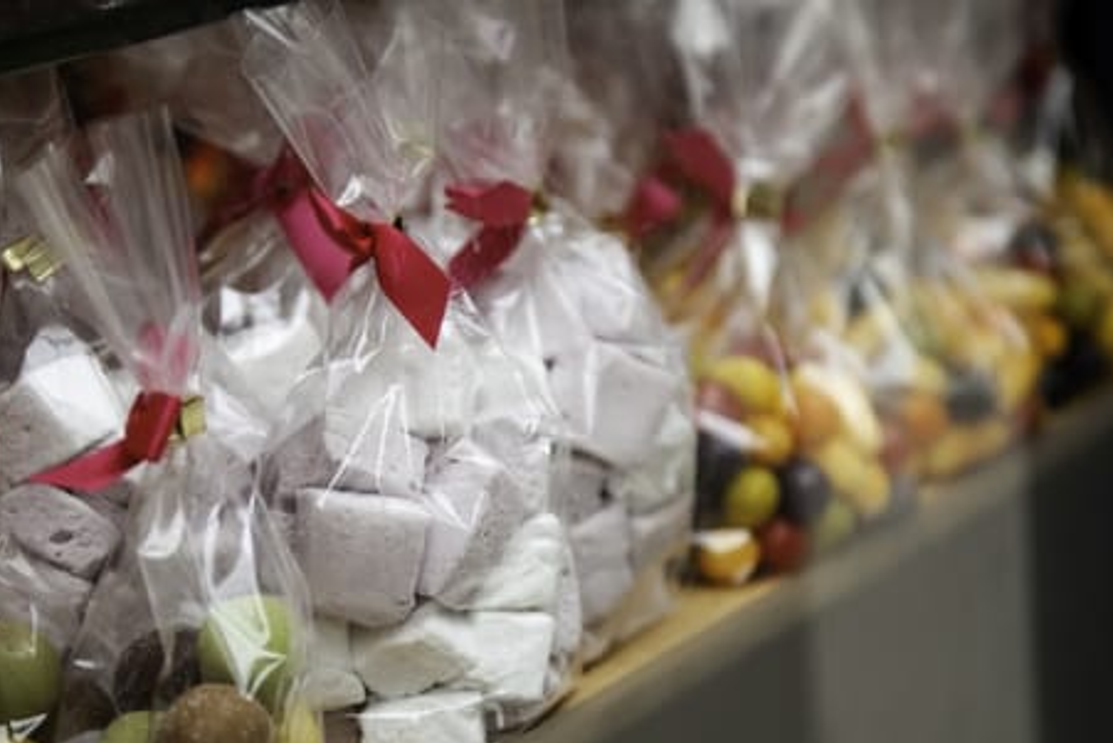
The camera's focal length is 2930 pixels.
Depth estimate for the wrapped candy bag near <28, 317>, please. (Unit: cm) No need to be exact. approx. 82 cm
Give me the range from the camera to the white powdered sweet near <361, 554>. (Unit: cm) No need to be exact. approx. 79 cm
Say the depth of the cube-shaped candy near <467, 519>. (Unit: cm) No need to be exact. approx. 80 cm
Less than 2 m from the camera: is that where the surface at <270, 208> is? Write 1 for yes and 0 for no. 1
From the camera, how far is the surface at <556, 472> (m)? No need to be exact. approx. 0.84 m
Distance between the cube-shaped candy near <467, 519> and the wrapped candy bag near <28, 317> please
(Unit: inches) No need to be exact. approx. 5 in
